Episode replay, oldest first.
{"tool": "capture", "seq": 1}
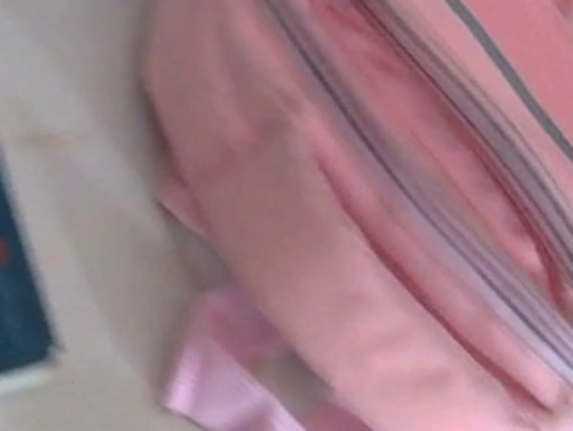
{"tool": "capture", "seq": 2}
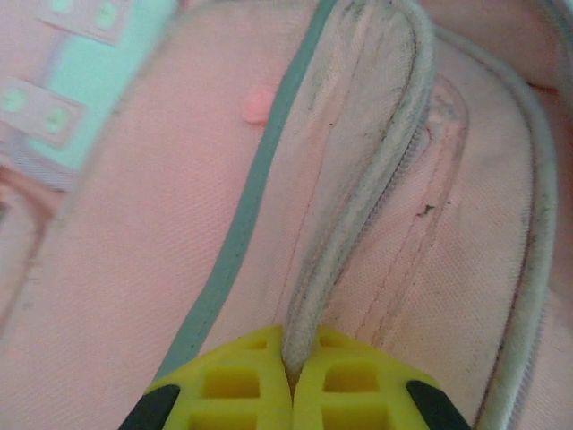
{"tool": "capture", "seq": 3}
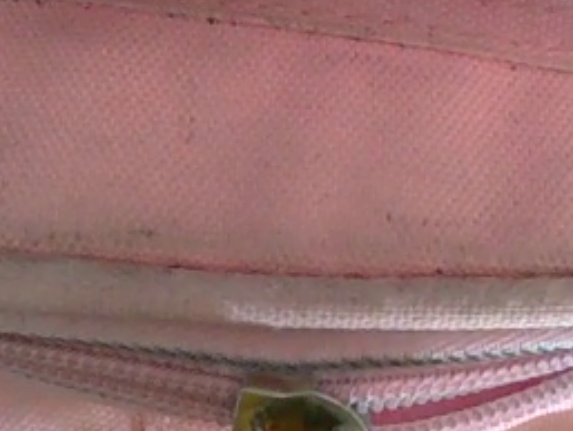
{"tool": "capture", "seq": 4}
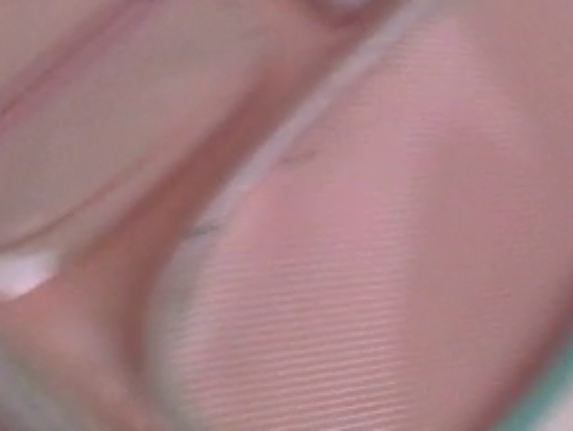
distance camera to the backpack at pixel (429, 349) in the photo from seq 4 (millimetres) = 225
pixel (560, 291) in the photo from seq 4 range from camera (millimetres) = 246
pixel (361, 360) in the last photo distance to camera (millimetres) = 217
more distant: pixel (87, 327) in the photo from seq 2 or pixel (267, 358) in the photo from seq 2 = pixel (87, 327) in the photo from seq 2
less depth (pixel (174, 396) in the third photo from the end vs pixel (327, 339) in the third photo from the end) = pixel (174, 396) in the third photo from the end
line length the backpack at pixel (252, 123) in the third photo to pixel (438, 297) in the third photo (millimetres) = 27
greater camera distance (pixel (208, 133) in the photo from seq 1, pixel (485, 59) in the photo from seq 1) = pixel (485, 59) in the photo from seq 1
